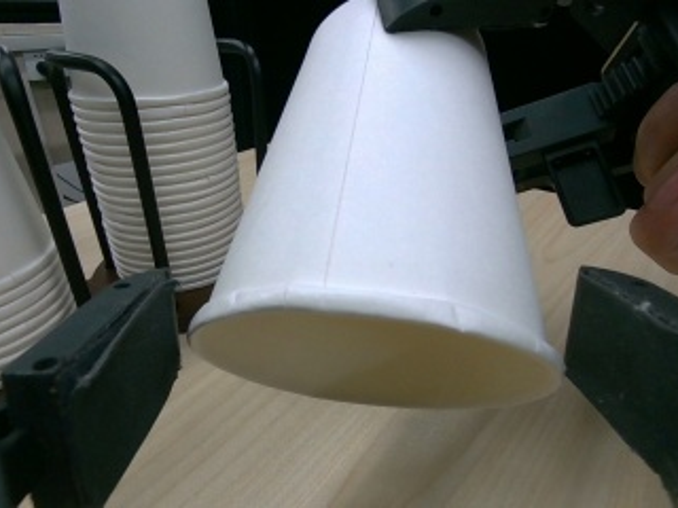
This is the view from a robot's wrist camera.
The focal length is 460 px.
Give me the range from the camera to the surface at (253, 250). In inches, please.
2.9 in
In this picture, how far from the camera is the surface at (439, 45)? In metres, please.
0.093 m
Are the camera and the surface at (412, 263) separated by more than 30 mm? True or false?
true
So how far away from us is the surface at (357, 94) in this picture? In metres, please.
0.083 m
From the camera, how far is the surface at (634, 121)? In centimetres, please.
15.2 cm
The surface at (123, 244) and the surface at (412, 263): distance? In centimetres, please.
20.7 cm
